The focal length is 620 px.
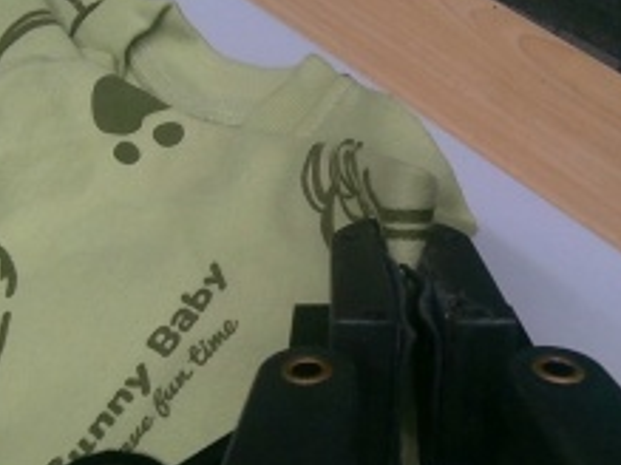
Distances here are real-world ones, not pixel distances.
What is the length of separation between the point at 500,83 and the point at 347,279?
0.729 feet

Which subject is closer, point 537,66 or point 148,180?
point 148,180

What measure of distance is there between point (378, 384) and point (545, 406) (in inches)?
0.85

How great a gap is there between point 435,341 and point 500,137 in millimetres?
204

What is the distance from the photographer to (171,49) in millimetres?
179

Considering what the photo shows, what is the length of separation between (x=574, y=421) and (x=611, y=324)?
0.519 ft

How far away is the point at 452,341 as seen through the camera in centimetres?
7.7

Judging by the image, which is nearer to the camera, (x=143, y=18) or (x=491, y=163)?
(x=143, y=18)

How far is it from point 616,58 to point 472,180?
1.11 metres

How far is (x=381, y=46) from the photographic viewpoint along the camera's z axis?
0.960 feet

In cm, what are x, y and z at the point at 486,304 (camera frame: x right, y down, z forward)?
(2.3, 1.0, 8.0)

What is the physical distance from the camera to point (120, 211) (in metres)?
0.14

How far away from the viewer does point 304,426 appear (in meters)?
0.06

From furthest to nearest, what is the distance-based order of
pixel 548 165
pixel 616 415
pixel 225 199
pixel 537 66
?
1. pixel 537 66
2. pixel 548 165
3. pixel 225 199
4. pixel 616 415

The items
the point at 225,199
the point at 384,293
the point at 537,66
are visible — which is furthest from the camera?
the point at 537,66

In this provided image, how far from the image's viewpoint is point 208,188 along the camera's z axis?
0.455 feet

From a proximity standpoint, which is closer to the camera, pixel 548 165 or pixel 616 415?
pixel 616 415

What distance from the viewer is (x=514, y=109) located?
0.27 metres

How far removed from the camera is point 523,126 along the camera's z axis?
268mm

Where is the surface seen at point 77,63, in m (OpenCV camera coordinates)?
(-0.062, -0.045, 0.167)

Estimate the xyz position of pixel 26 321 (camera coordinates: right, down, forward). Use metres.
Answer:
(-0.059, 0.019, 0.131)

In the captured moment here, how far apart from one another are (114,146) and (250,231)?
49 mm

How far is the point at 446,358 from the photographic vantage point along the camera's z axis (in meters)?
0.08
